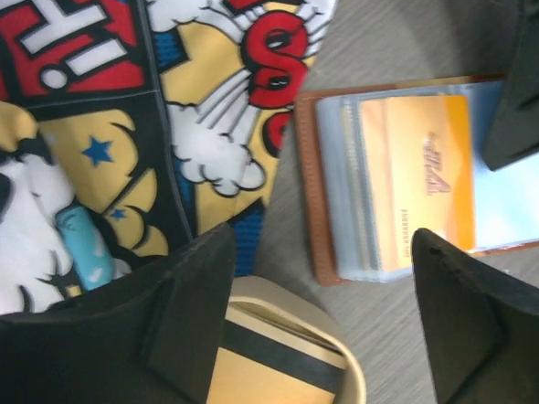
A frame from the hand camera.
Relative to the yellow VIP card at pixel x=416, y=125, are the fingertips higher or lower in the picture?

Lower.

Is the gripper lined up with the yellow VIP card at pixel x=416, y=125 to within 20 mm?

no

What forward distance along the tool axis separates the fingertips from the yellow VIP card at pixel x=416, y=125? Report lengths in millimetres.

68 mm.

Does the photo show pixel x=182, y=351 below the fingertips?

Yes.

